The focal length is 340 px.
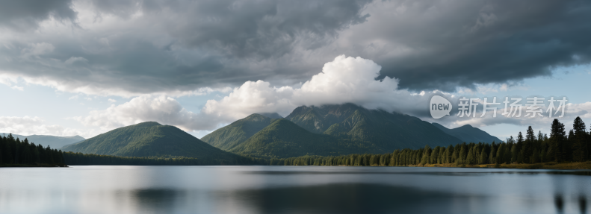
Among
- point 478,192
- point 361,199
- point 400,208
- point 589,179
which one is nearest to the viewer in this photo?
point 400,208

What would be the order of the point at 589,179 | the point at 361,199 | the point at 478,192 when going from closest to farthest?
1. the point at 361,199
2. the point at 478,192
3. the point at 589,179

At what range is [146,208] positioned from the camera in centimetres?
3389

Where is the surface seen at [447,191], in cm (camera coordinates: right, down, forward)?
(2260, 1259, 5073)

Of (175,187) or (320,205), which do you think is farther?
(175,187)

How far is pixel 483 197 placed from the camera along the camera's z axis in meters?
42.4

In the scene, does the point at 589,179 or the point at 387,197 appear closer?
the point at 387,197

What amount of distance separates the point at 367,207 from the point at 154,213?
2003 cm

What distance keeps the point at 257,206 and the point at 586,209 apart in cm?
3166

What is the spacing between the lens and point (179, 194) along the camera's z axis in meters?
46.6

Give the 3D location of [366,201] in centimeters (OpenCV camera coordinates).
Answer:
(800, 1073, 3853)

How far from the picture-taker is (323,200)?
39.3 m

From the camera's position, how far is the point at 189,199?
1639 inches

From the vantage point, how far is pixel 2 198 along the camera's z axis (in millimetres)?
40526

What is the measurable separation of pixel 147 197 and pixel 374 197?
28330 mm

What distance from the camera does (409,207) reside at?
33.8 meters

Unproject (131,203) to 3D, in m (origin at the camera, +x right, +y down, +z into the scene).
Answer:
(-17.96, 10.64, 37.72)

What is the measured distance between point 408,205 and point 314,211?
35.1 feet

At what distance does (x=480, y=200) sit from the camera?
129 ft

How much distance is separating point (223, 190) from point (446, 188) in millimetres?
36027

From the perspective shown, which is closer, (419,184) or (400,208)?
(400,208)

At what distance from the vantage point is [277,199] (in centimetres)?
4078

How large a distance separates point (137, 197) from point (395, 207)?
31302mm
